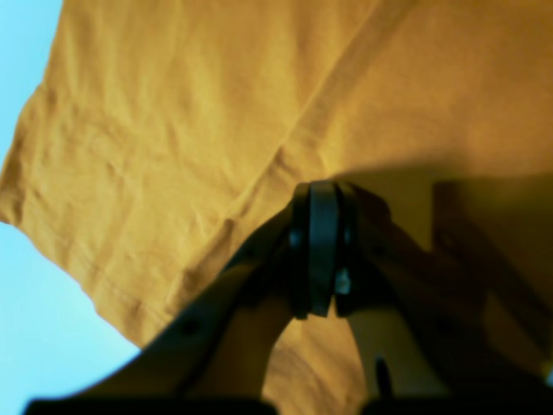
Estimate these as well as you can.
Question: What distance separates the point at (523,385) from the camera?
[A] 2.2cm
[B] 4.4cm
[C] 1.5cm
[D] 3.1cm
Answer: [B]

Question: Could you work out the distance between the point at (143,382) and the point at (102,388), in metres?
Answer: 0.006m

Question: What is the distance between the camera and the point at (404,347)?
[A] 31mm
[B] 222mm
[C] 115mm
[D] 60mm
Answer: [D]

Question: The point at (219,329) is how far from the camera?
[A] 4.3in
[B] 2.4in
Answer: [B]

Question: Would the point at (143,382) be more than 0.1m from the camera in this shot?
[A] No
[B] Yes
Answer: [A]

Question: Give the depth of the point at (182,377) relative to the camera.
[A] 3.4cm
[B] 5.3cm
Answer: [B]

